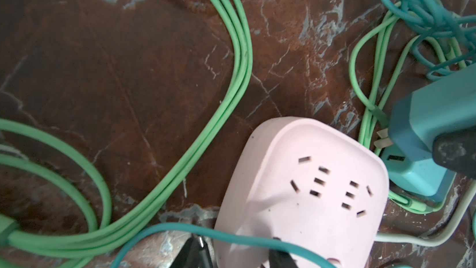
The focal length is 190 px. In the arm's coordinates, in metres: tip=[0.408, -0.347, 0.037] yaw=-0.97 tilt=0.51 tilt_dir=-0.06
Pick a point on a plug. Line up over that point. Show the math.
Plug: at (448, 107)
Going straight down, the gripper lands at: (232, 251)
Gap right in the picture ≈ 0.106 m
Gap up in the picture ≈ 0.064 m
Picture right, in the arm's axes = (cos(yaw), sin(yaw)) = (cos(-0.97), sin(-0.97)) = (0.565, -0.825)
Picture up, in the arm's axes = (-sin(yaw), cos(yaw)) = (0.825, 0.565)
Move = gap right * picture right + gap up * picture up = 0.106 * (0.565, -0.825) + 0.064 * (0.825, 0.565) = (0.113, -0.051) m
Target = tip + move = (0.408, -0.347) + (0.113, -0.051) = (0.521, -0.398) m
Length of the move = sqrt(0.113^2 + (-0.051)^2) = 0.124 m
Lined up before moving (within 0.02 m)? 0.124 >= 0.02, so no
